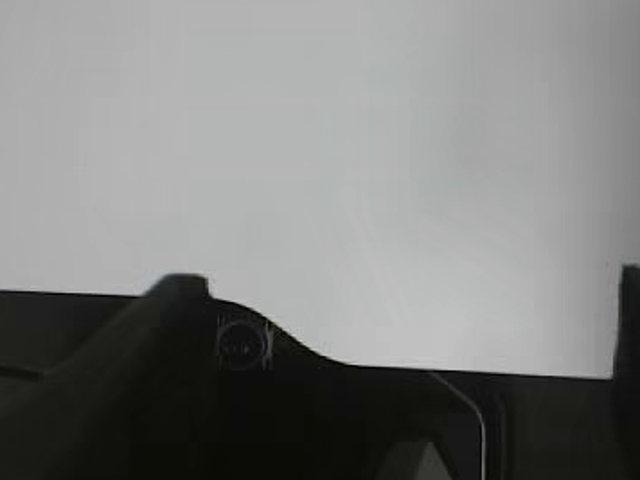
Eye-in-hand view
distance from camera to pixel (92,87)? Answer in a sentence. The camera sees pixel (92,87) at a depth of 38.0 centimeters.
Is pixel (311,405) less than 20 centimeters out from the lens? No
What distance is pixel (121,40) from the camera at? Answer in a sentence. Measured from the camera, pixel (121,40) is 37.5 centimeters away.
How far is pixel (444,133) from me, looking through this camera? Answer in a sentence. The distance from the camera to pixel (444,133) is 34.5 centimeters.
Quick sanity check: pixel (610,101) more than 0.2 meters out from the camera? Yes
